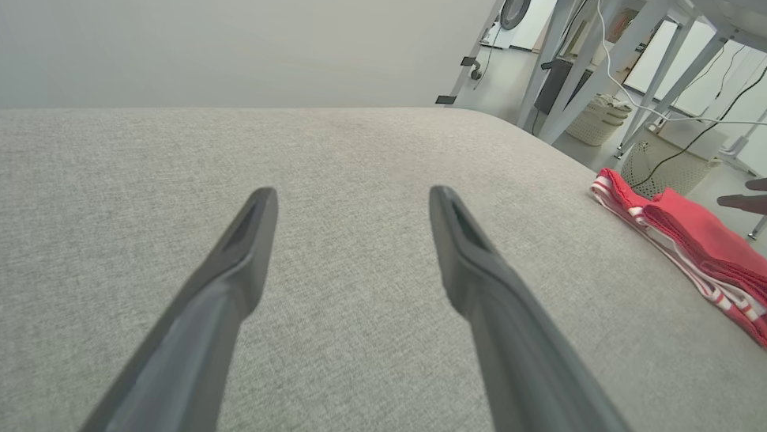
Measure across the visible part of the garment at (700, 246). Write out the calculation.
True size ≈ 5.9 cm
Edges: (680, 270), (721, 223)
Size in pixels = √((721 − 680)² + (270 − 223)²) = 62 px
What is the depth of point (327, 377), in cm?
15.3
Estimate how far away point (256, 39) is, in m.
0.560
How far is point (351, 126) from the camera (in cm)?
39.0
